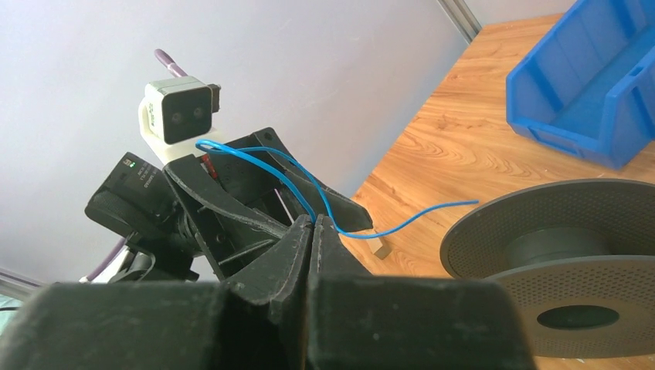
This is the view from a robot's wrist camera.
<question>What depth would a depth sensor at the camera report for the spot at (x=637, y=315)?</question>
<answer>Roughly 24.3cm from the viewpoint.</answer>
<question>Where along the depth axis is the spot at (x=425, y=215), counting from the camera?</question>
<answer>I'd estimate 58.4cm.</answer>
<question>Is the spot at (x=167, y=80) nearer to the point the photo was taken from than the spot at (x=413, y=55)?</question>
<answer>Yes.</answer>
